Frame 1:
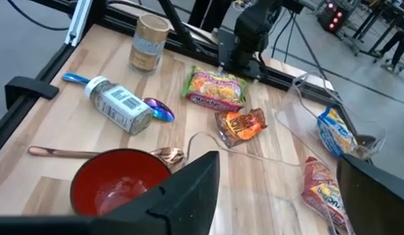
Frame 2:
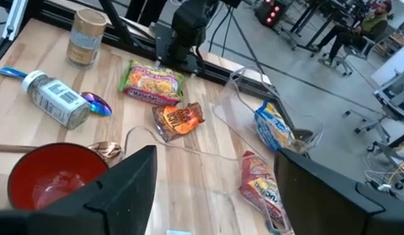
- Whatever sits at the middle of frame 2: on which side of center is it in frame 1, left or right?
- Right.
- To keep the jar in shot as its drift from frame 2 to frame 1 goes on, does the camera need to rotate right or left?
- Right.
